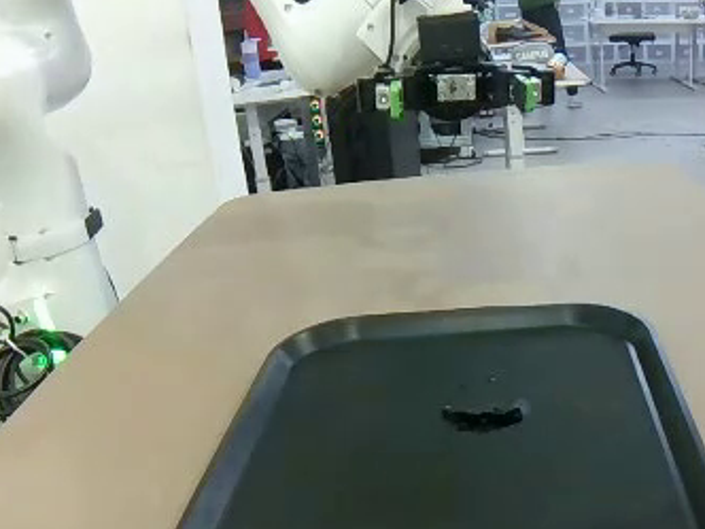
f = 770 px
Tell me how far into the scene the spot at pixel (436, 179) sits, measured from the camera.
About 0.960m.

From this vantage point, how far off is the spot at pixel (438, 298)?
About 0.611m.

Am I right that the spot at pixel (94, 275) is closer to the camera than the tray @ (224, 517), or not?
No.

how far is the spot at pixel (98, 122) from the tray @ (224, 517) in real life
About 1.639m.

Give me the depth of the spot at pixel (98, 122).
About 1.838m.

